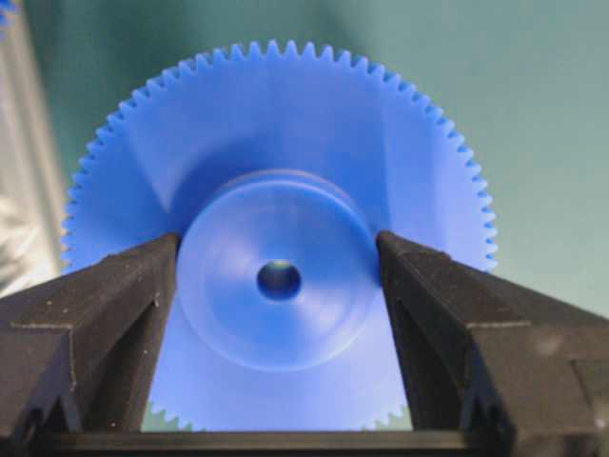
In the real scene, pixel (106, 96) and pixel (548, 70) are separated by 0.158 m, point to point.
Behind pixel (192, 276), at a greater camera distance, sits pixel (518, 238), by 0.068 m.
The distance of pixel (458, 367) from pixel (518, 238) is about 0.141 m.
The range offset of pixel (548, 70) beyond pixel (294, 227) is 0.059 m.
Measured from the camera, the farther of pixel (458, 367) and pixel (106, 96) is pixel (106, 96).
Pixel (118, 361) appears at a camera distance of 0.134 m.
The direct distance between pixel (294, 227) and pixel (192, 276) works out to 0.030 m.
